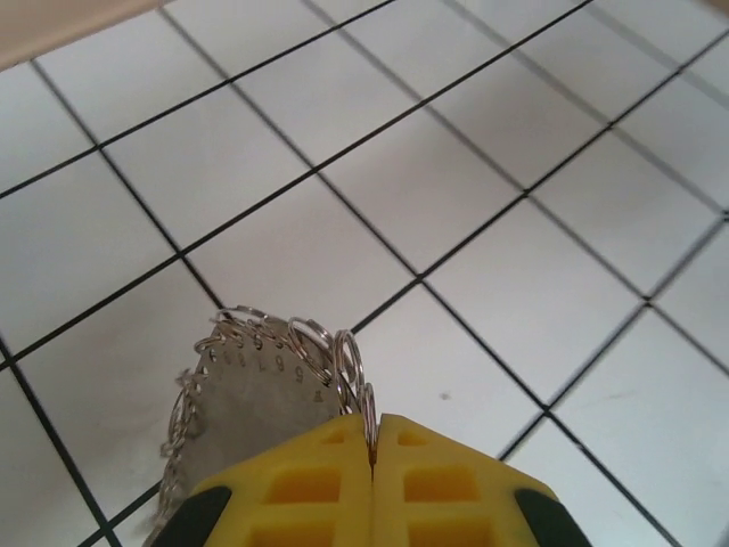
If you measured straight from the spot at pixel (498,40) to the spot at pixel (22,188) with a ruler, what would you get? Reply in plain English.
The 3D distance between the spot at pixel (498,40) and the spot at pixel (22,188) comes to 359 mm.

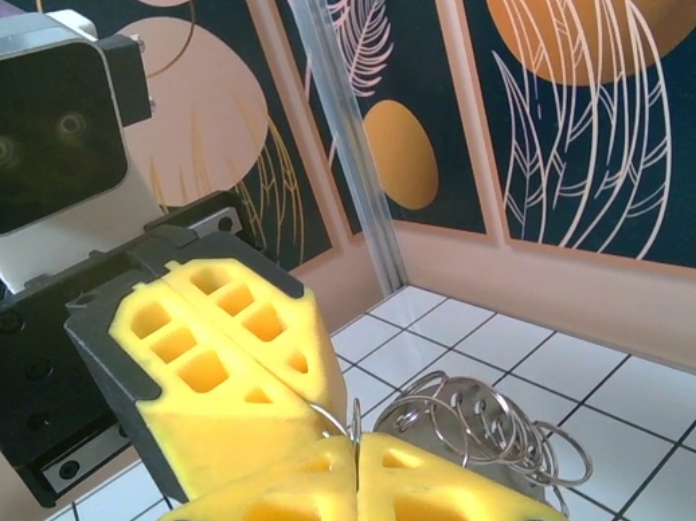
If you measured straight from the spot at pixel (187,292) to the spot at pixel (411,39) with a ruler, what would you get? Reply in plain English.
The 3D distance between the spot at pixel (187,292) and the spot at pixel (411,39) comes to 647 mm.

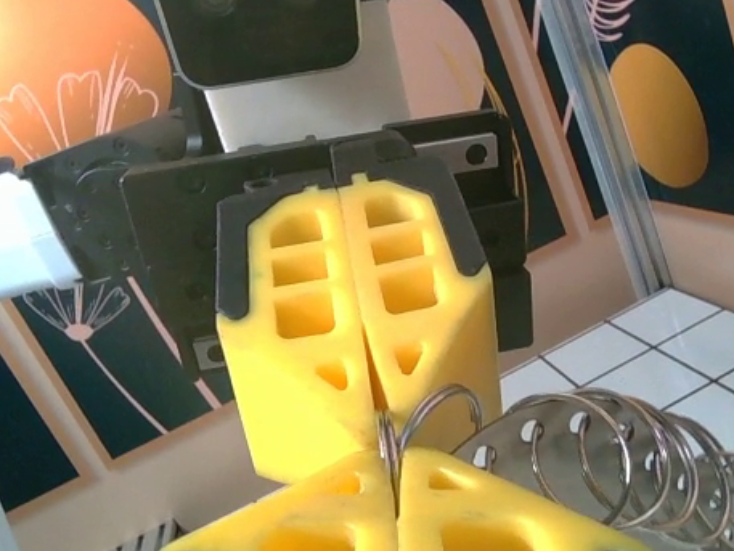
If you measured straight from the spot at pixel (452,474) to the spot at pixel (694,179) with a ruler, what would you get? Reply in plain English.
The 3D distance between the spot at pixel (452,474) and the spot at pixel (694,179) comes to 745 mm.

